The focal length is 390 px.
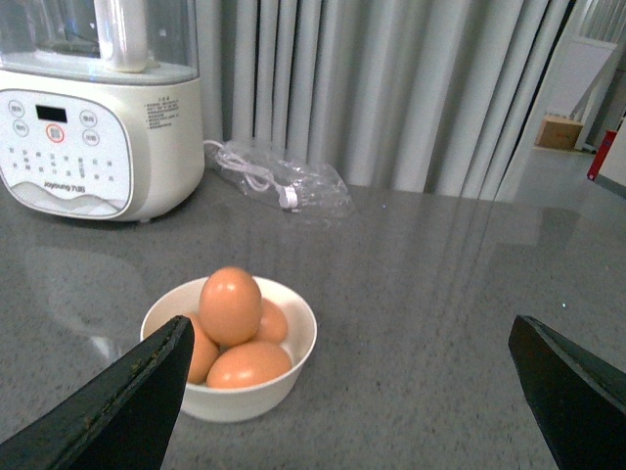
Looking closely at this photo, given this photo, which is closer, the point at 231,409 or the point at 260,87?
the point at 231,409

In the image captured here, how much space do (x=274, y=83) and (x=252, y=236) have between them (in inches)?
11.16

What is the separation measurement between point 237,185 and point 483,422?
47.1 cm

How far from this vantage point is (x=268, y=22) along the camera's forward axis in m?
0.573

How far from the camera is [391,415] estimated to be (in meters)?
0.272

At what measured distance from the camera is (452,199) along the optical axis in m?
0.698

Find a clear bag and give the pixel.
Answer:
(284,181)

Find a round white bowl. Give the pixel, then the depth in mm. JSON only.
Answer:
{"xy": [245, 398], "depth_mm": 228}

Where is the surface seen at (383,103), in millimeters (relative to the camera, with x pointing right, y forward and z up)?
(116, 641, 225)

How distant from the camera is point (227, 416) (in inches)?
9.56

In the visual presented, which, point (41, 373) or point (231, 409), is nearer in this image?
point (231, 409)

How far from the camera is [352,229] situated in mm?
540

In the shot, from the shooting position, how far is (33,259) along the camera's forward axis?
38.9cm

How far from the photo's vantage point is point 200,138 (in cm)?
52.9

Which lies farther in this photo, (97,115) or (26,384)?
(97,115)

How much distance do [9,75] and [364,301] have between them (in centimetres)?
41.0

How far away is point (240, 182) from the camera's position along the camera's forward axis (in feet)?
1.996

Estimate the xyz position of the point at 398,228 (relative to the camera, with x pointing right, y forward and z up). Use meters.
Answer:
(0.121, 0.557, 0.016)

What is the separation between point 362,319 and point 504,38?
494 millimetres
